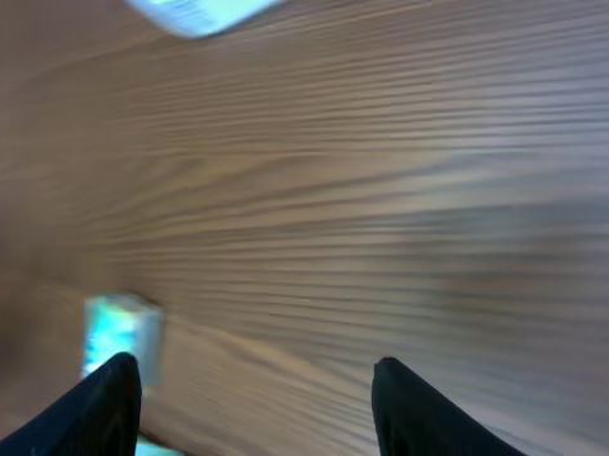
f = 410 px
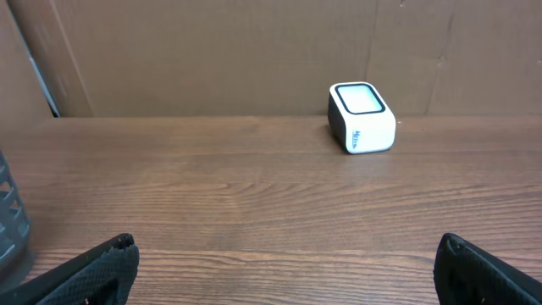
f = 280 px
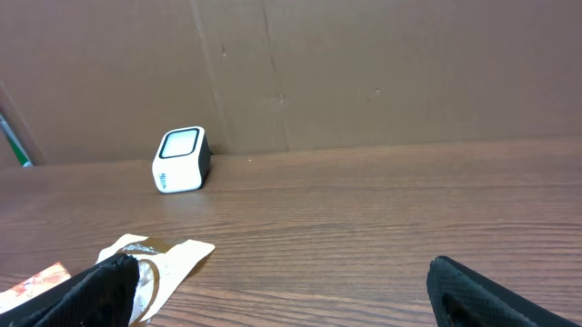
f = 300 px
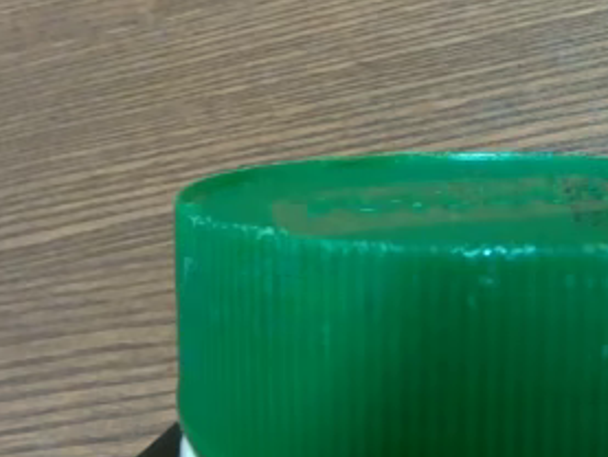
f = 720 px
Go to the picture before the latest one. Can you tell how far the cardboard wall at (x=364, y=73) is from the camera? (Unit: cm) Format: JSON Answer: {"answer_cm": 55.1}
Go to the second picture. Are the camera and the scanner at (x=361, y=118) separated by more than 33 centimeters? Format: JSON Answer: {"answer": true}
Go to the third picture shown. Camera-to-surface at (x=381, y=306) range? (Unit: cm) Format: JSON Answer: {"answer_cm": 28.2}
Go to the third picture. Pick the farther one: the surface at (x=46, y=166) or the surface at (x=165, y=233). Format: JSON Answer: {"answer": "surface at (x=46, y=166)"}
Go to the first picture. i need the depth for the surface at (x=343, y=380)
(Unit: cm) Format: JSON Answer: {"answer_cm": 24.0}
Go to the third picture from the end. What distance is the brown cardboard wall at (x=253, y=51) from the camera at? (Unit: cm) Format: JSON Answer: {"answer_cm": 57.0}
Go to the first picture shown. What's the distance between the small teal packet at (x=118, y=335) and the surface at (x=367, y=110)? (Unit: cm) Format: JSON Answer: {"answer_cm": 23.1}
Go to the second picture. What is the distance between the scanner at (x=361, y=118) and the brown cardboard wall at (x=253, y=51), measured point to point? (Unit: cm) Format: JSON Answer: {"answer_cm": 26.9}
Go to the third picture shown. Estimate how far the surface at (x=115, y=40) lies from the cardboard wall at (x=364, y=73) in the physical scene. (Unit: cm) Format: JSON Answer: {"answer_cm": 53.6}
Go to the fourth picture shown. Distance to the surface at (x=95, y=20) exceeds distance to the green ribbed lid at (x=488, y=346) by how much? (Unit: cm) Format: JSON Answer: {"answer_cm": 22.0}
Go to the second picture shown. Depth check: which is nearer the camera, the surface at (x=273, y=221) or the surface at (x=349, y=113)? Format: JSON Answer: {"answer": "surface at (x=273, y=221)"}
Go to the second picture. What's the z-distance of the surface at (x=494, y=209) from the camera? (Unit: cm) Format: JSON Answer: {"answer_cm": 34.5}
